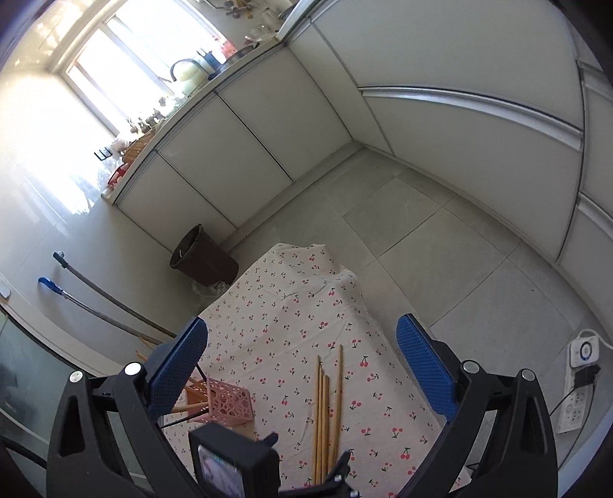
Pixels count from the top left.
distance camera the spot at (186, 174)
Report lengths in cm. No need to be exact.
102 centimetres
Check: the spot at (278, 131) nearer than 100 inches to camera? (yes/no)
yes
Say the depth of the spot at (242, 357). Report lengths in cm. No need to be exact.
45 centimetres
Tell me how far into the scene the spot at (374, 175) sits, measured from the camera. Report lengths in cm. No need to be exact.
100 centimetres
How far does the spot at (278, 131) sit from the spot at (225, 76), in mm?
388 millimetres
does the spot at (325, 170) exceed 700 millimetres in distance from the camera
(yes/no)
yes
